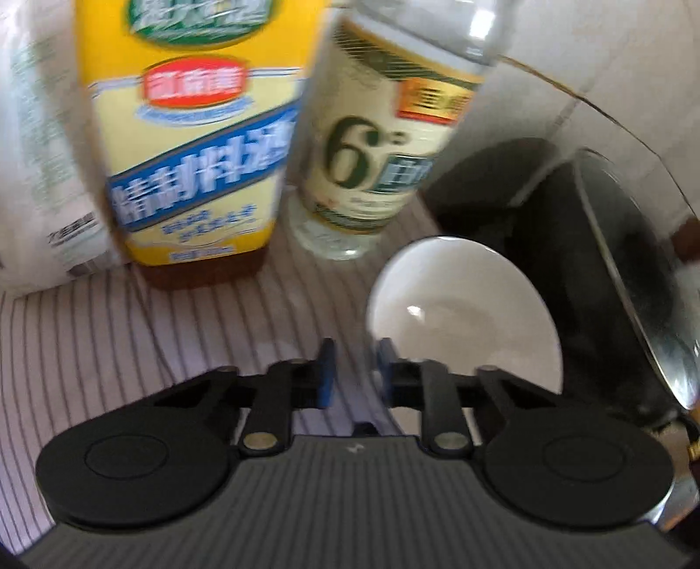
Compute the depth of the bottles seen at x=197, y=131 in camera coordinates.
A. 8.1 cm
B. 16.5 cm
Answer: A. 8.1 cm
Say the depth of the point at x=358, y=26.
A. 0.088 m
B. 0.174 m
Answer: A. 0.088 m
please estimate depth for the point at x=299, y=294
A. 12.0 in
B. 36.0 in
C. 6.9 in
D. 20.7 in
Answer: C. 6.9 in
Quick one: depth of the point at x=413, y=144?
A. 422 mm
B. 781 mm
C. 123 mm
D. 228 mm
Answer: C. 123 mm
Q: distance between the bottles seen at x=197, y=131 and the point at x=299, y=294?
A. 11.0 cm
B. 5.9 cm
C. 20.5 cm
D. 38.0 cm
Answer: A. 11.0 cm
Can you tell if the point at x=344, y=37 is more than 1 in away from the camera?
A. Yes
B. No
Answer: A. Yes
